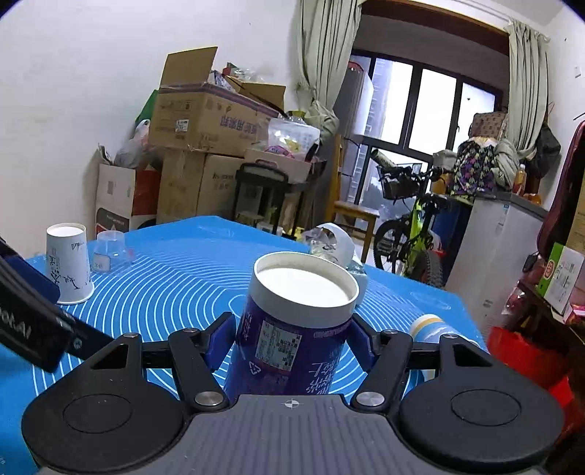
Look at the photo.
| measured depth of the surface at (274, 363) | 114 mm |
| the surface at (75, 307) observed depth | 225 mm |
| the surface at (126, 327) distance from the surface at (274, 363) | 197 mm |
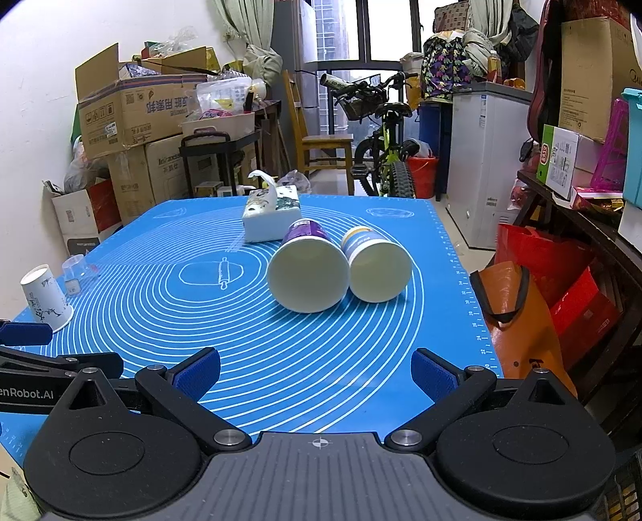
| measured depth of the surface at (401, 76) | 1171 mm |
| the surface at (175, 210) observed depth | 628 mm |
| the surface at (442, 60) distance from the surface at (301, 293) | 1935 mm |
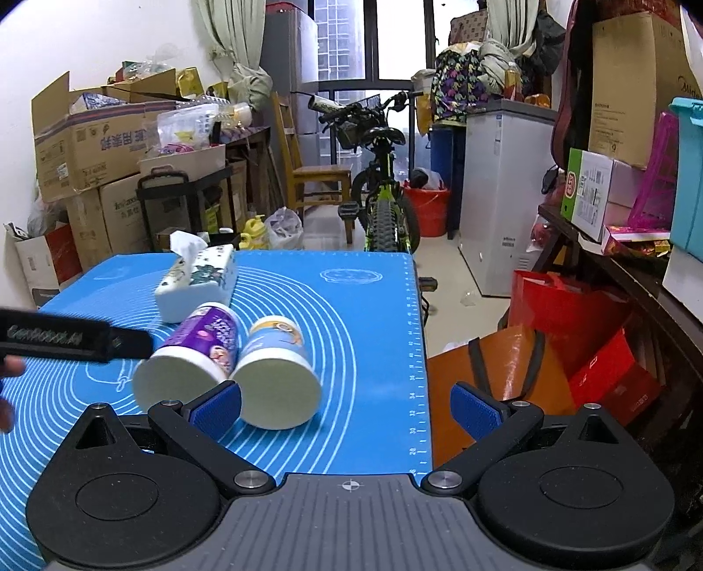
| measured depth of the surface at (531, 562) | 35 mm |
| the surface at (169, 60) observed depth | 1138 mm |
| the surface at (169, 60) distance from the surface at (465, 395) | 1937 mm |
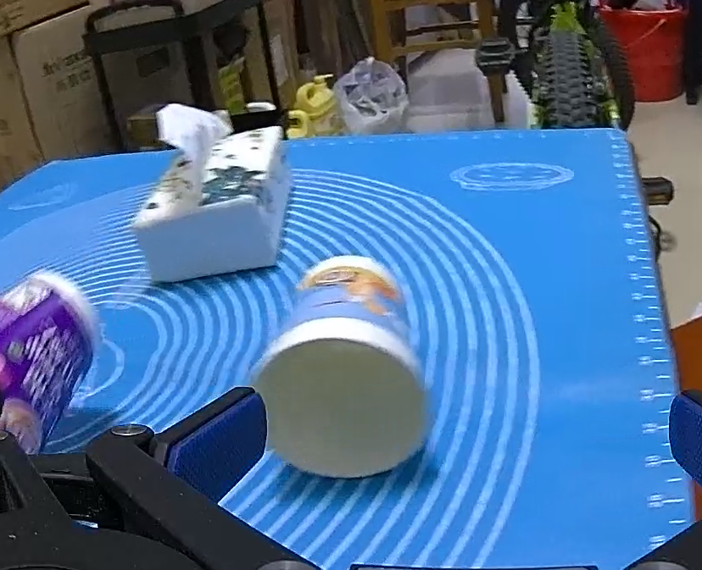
| measured depth of the surface at (671, 59) | 1632 mm |
| the surface at (74, 179) observed depth | 640 mm |
| the surface at (671, 59) distance from the surface at (74, 179) | 1689 mm |
